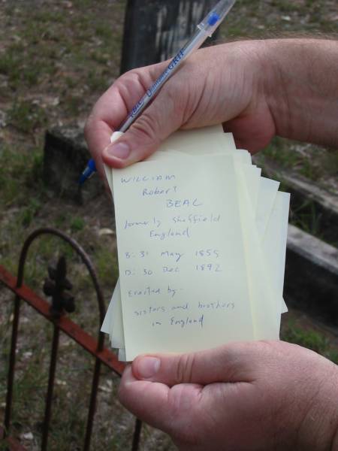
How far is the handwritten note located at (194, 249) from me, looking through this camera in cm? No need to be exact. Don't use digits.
Fifty-five centimetres
